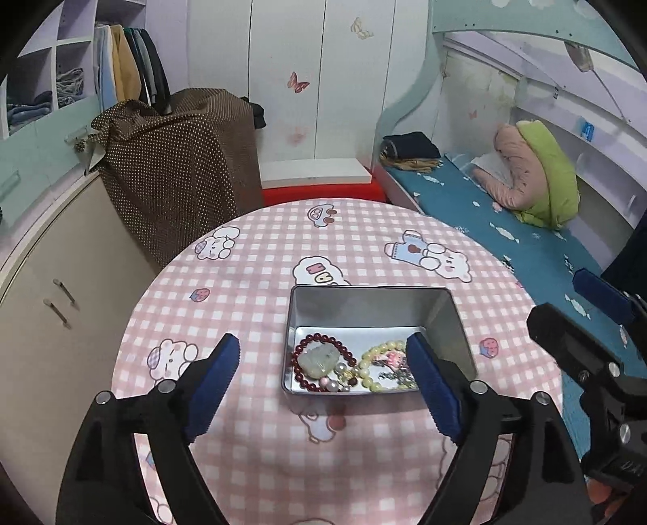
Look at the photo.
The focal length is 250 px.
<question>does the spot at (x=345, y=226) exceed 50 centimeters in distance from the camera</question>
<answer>No</answer>
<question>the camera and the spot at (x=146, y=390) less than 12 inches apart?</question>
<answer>Yes</answer>
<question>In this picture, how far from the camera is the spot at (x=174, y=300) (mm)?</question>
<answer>276 millimeters</answer>
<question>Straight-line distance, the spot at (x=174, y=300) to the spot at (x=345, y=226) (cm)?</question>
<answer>27.5 centimeters</answer>
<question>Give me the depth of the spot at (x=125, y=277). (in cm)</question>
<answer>74.5 centimeters</answer>
